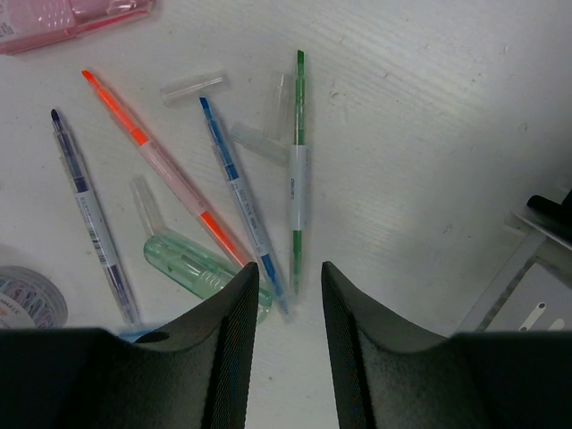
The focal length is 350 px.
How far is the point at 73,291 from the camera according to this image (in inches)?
9.08

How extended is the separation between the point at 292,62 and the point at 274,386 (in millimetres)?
217

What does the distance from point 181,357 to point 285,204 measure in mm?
154

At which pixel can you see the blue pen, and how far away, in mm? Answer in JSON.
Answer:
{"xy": [237, 189], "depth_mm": 196}

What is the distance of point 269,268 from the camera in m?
0.214

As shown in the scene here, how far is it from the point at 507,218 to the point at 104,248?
0.238 metres

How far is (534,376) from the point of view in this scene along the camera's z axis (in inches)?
1.22

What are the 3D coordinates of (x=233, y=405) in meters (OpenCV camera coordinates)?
(-0.015, 0.046, 0.086)

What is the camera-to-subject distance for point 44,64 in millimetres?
178

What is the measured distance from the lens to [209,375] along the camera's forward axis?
0.063 m

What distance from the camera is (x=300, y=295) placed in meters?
0.225

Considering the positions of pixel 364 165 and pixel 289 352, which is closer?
pixel 364 165

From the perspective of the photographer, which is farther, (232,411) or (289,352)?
(289,352)

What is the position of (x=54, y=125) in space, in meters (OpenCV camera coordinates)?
(-0.127, -0.050, 0.185)

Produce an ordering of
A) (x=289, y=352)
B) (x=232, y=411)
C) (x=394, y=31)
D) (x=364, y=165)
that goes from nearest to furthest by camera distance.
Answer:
(x=232, y=411)
(x=394, y=31)
(x=364, y=165)
(x=289, y=352)

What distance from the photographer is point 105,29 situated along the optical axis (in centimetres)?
17.1

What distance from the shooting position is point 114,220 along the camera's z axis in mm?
210

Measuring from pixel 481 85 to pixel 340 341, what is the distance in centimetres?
15.4
